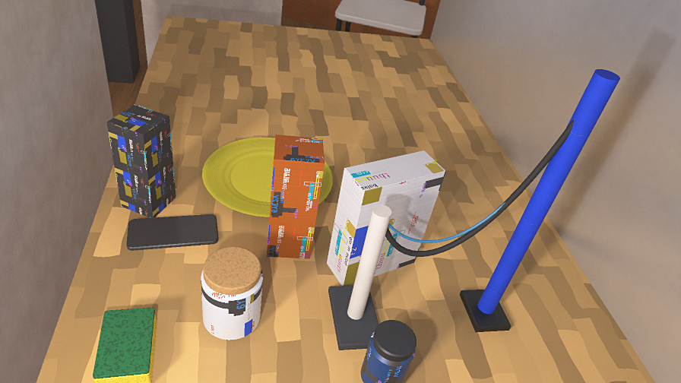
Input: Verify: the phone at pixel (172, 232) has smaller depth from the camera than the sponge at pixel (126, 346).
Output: no
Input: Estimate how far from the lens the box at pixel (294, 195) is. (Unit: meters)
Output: 0.788 metres
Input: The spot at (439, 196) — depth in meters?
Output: 1.078 metres
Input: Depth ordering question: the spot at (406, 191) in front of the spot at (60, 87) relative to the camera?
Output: yes
